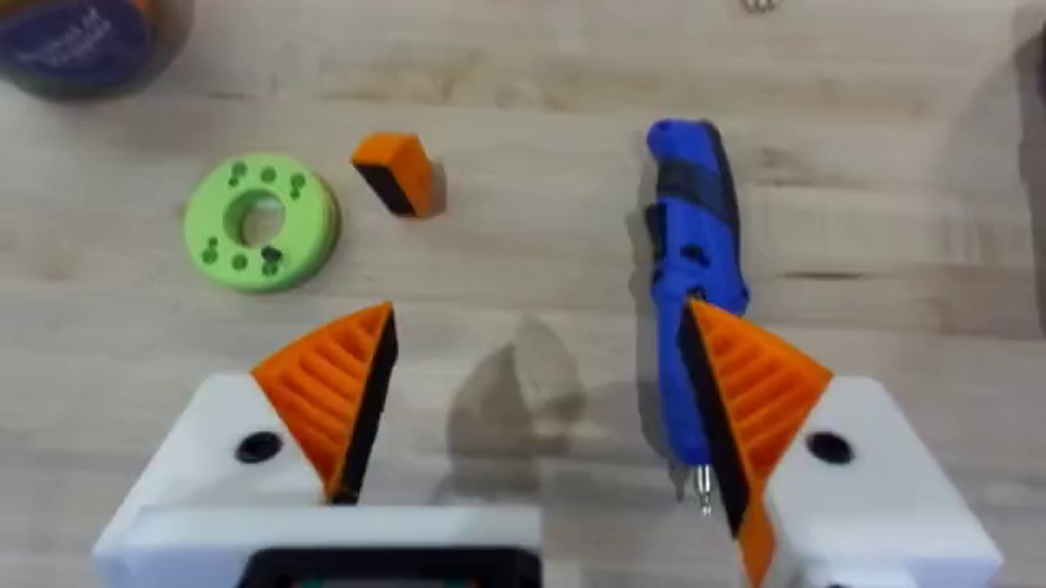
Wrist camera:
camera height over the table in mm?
The lens's height over the table is 360 mm.
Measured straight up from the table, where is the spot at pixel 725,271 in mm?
Relative to the table, the height of the spot at pixel 725,271 is 40 mm.
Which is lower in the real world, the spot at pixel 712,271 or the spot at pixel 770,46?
Of the spot at pixel 712,271 and the spot at pixel 770,46, the spot at pixel 770,46 is lower.
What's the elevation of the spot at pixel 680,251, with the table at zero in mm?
The spot at pixel 680,251 is 37 mm above the table.
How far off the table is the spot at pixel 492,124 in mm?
Measured up from the table, the spot at pixel 492,124 is at 0 mm.
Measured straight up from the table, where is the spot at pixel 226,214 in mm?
The spot at pixel 226,214 is 20 mm above the table.
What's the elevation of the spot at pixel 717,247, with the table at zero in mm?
The spot at pixel 717,247 is 39 mm above the table.
